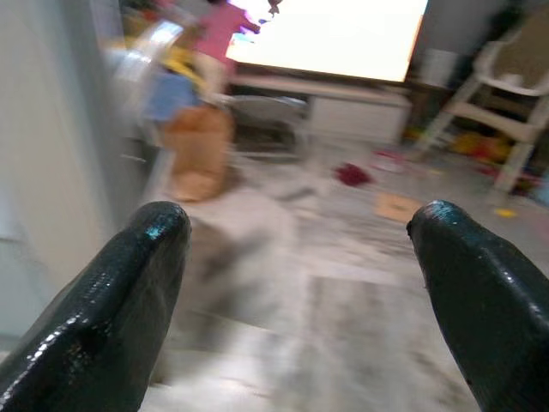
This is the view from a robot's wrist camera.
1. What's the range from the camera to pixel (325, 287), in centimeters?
About 116.8 centimeters.
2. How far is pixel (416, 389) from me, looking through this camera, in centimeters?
About 91.1 centimeters.
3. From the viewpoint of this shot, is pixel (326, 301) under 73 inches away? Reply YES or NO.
YES.
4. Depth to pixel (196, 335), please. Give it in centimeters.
About 97.2 centimeters.
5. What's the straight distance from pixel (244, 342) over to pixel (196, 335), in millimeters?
About 134 millimeters.
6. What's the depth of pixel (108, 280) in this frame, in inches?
About 2.5 inches.
